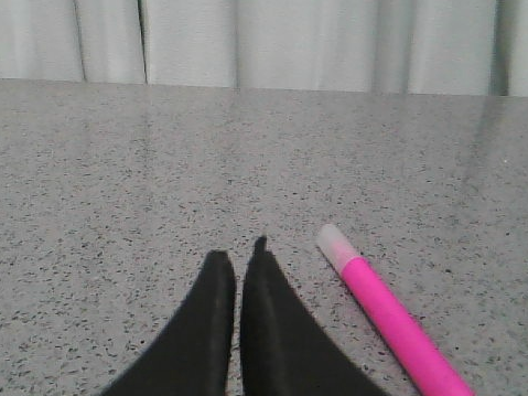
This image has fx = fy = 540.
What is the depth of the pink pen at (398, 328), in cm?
24.0
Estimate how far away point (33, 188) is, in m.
0.39
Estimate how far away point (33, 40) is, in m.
0.60
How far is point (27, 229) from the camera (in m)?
0.33
